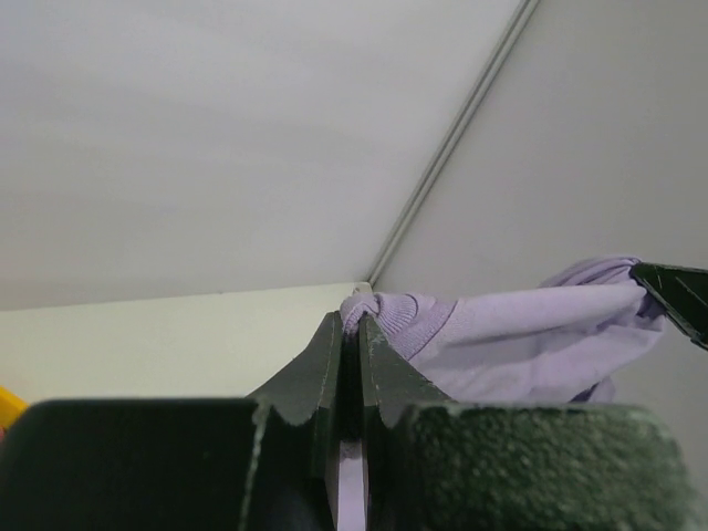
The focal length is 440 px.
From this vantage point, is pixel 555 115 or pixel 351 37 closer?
pixel 351 37

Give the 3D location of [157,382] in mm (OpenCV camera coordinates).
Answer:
(-331, 182, 717)

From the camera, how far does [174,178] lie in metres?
0.712

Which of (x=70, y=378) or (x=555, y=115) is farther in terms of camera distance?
(x=555, y=115)

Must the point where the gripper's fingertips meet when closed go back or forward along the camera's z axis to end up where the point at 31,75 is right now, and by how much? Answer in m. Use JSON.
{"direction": "forward", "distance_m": 0.370}

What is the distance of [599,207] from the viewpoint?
2.659 ft

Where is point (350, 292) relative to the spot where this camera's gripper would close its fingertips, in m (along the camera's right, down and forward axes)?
(-0.015, 0.037, 1.014)

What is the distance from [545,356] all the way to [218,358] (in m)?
0.666

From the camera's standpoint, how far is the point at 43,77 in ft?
1.733

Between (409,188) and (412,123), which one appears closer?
(412,123)

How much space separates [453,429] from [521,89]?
103.1cm

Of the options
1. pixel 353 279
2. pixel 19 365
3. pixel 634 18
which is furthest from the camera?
pixel 353 279

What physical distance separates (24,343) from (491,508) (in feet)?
2.743

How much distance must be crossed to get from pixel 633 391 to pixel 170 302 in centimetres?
88.5

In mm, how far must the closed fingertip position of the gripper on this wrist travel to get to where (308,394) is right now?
70

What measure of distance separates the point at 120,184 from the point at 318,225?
42.0 centimetres

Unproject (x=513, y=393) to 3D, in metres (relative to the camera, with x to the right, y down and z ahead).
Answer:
(0.094, 0.072, 0.259)

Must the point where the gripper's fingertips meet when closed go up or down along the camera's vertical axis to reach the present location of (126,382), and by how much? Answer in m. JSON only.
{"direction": "down", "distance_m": 0.160}

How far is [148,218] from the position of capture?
28.93 inches

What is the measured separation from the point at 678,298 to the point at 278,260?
0.761 m

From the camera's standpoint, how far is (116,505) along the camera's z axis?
1.16 inches

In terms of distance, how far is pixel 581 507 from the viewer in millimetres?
29

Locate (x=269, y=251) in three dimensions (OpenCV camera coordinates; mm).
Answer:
(-190, -45, 948)

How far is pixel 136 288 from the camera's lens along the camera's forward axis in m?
0.819

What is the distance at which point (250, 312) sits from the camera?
0.939m

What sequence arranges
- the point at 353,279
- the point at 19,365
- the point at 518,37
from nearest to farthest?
the point at 19,365 < the point at 518,37 < the point at 353,279

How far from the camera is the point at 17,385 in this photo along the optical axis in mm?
618
